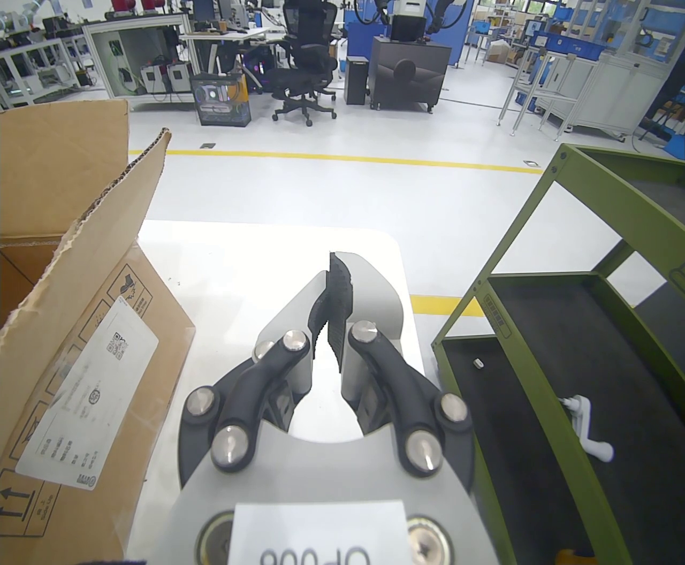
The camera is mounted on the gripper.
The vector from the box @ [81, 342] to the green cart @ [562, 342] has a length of 80.5 cm.
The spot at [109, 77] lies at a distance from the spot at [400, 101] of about 324.5 cm.
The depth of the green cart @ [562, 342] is 54.3 cm.
